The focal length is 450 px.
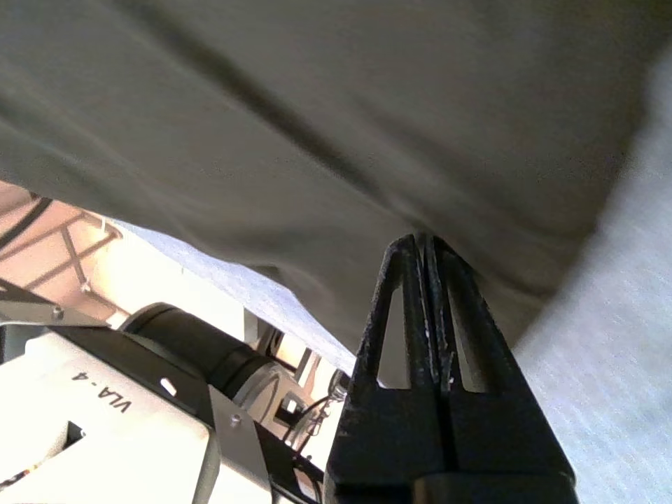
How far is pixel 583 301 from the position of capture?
0.416 feet

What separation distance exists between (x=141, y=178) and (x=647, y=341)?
0.186 m

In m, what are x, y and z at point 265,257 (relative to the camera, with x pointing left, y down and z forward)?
(0.027, 0.002, 0.183)

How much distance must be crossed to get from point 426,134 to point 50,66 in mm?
134

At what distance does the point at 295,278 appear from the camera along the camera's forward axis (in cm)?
18.0

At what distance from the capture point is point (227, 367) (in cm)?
52.4

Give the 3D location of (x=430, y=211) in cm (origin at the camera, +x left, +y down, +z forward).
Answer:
(-2.6, -1.1, 12.5)

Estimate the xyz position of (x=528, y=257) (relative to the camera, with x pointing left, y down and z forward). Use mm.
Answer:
(-54, 2, 121)

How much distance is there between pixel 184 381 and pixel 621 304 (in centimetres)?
42.2

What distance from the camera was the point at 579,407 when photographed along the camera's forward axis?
156 millimetres

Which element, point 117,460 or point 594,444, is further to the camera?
point 117,460

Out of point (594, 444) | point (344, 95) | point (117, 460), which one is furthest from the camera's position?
point (117, 460)

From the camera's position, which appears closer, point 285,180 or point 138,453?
point 285,180

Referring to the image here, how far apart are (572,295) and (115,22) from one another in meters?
0.156

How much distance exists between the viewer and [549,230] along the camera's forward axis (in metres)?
0.114

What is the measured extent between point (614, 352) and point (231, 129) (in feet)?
0.452

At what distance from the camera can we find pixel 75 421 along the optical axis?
0.401 metres

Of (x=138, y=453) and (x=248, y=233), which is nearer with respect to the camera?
(x=248, y=233)

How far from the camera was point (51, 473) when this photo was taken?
0.346 m

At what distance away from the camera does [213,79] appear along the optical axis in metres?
0.134

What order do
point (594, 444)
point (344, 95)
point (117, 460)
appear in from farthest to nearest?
point (117, 460)
point (594, 444)
point (344, 95)

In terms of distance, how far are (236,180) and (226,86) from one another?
34mm

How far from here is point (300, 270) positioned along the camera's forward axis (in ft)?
0.572
